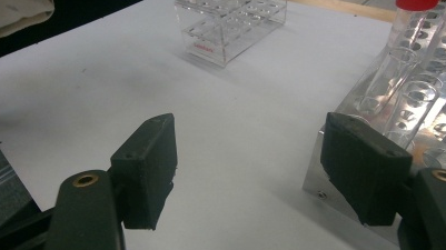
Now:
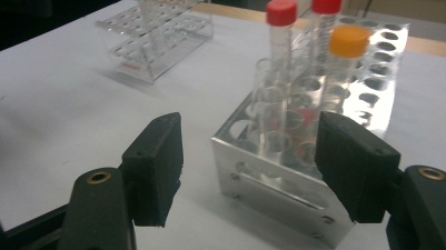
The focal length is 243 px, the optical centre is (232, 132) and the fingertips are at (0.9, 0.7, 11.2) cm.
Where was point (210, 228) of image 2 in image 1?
[293, 225]
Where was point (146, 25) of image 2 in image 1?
[225, 5]
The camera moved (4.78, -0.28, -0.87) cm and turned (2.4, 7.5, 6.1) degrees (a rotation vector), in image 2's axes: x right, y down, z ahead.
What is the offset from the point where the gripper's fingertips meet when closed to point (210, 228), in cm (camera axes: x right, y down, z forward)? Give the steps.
Match in image 1: (293, 225)
Lens distortion: small
Corrected for the turn = (293, 225) rotated by (-2.4, -7.5, -6.1) degrees = (271, 229)
Parallax in x = 271 - 210 = 61 px
Pixels from centre = 271 - 232 = 39 px
Depth = (focal length * move right - pixels from centre * move ahead) / parallax = (243 * 4.78 - 39 * (-0.87)) / 61 = (1161.54 - (-33.93)) / 61 = 1195.47 / 61 = 19.6 cm
Right of the camera = (x - centre x) * depth / focal length = (210 - 232) * 19.6 / 243 = -1.8 cm
Down from the camera = (y - centre y) * depth / focal length = (228 - 132) * 19.6 / 243 = 7.7 cm
From the fingertips = (right, down, depth) - fingertips = (-1.8, 7.7, 19.6) - (0.9, 0.7, 11.2) = (-2.7, 7.0, 8.4) cm
Between the fingers? no
